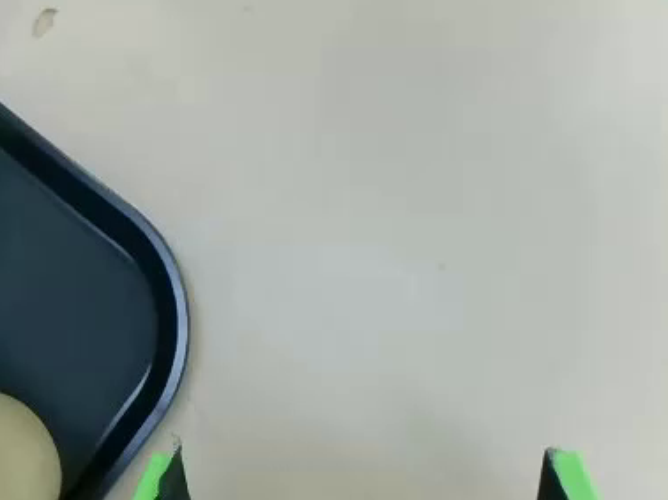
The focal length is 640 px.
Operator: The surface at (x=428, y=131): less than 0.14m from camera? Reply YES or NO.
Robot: NO.
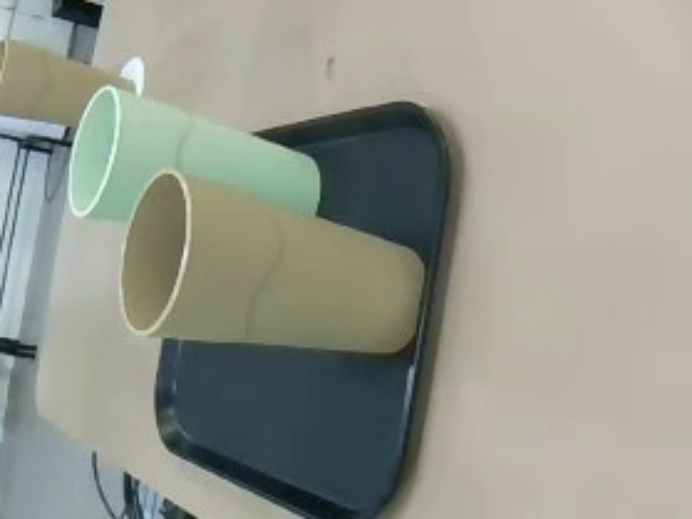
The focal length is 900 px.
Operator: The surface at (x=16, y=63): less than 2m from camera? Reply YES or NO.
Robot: YES.
